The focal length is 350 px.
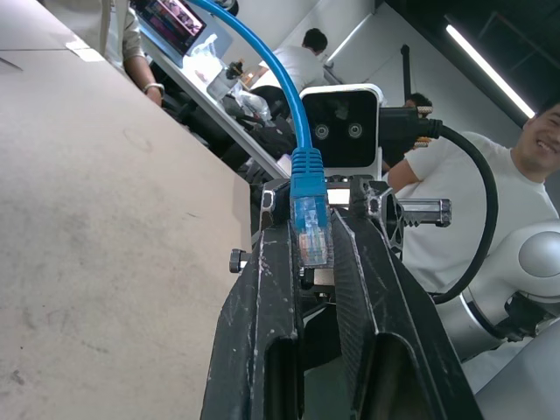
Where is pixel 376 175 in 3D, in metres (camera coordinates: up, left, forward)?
(0.019, -0.052, 0.187)

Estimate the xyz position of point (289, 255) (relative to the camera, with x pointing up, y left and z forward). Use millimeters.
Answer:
(-10, -2, 78)

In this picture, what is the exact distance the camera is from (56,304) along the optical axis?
8.92 inches

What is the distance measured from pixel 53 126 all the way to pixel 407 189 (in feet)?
2.618

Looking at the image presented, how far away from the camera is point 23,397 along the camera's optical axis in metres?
0.176

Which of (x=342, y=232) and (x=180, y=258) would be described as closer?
(x=342, y=232)

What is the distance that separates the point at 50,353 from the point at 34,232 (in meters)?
0.099

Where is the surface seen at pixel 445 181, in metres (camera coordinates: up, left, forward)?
(0.076, -0.424, 0.879)

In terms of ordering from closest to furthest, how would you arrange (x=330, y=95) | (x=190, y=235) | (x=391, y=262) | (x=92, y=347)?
1. (x=391, y=262)
2. (x=330, y=95)
3. (x=92, y=347)
4. (x=190, y=235)

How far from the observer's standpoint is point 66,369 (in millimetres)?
202

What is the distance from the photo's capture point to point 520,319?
28.6cm

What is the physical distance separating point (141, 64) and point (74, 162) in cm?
84.0

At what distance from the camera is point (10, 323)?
0.647ft

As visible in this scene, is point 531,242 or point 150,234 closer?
point 531,242

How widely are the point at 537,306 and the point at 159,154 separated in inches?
19.63

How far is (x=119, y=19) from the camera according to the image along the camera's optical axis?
37.34 inches

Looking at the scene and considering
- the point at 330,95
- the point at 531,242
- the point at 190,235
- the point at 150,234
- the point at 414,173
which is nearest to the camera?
the point at 330,95

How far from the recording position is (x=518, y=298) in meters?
0.288

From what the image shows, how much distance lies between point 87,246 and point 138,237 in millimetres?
62

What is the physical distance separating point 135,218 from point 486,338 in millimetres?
358

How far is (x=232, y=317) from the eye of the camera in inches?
2.55

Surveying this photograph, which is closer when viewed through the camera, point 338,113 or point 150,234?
point 338,113

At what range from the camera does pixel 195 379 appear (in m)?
0.266
